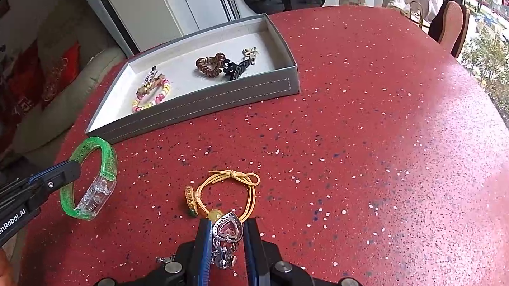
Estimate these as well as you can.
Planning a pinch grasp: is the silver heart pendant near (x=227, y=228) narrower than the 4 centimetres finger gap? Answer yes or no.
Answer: yes
